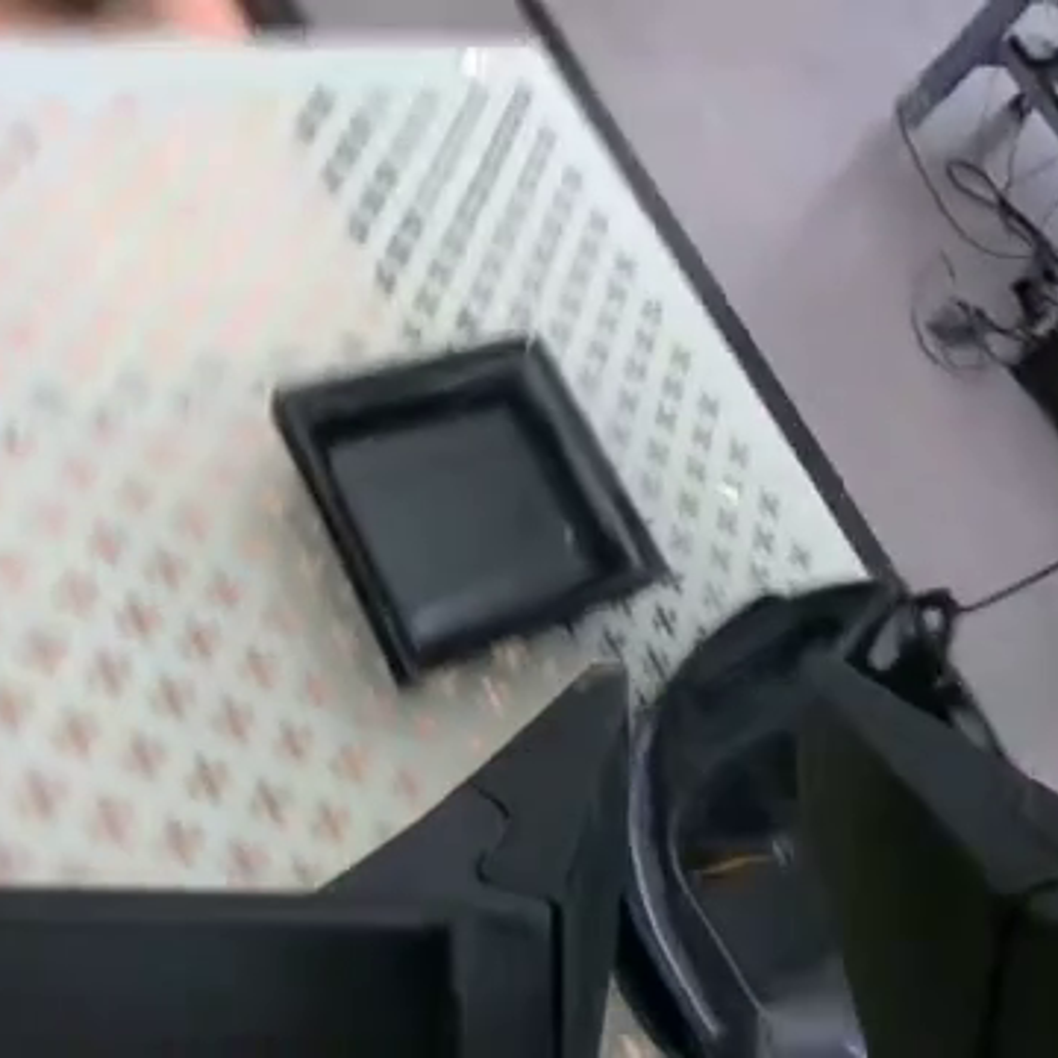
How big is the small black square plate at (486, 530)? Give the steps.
True size ≈ 6.1 cm
Edges: (409, 365), (533, 629)
Size in the image = √((533 - 409)² + (629 - 365)²) = 292 px
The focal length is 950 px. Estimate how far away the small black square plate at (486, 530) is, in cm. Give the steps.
Distance = focal length × true size / size in the image = 950 × 6.1 / 292 = 19.8 cm
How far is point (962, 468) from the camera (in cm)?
197.4
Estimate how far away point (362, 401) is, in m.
0.191
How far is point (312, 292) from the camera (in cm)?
21.8
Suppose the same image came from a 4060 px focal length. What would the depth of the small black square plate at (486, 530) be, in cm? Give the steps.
Distance = focal length × true size / size in the image = 4060 × 6.1 / 292 = 84.8 cm
